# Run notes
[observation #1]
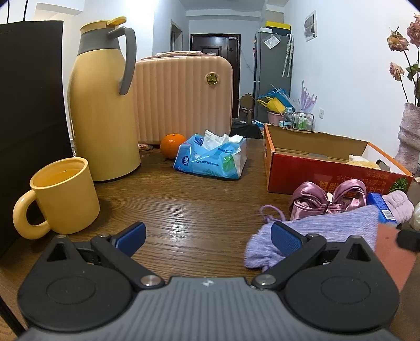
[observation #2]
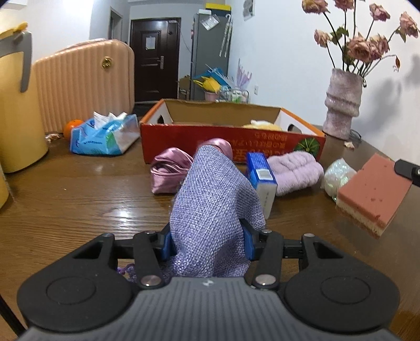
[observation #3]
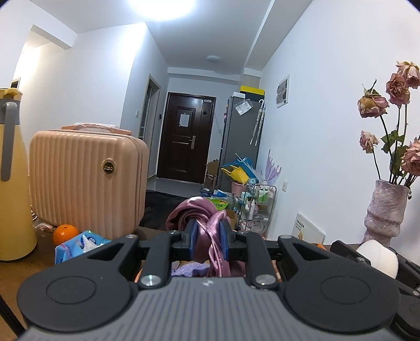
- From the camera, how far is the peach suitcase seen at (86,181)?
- 33.2 cm
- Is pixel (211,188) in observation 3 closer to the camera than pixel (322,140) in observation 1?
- nope
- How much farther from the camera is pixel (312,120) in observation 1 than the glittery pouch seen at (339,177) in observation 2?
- 154.5 cm
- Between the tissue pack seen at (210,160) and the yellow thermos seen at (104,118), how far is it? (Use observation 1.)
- 19.8 cm
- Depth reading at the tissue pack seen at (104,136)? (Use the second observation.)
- 32.2 cm
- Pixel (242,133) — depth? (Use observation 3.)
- 280.6 cm
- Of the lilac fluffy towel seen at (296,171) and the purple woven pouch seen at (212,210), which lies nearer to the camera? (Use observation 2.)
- the purple woven pouch
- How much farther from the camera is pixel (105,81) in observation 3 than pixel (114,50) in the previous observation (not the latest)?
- 187.4 cm
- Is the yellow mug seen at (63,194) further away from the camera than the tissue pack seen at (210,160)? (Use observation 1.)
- nope
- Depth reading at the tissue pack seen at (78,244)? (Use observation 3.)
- 26.8 cm
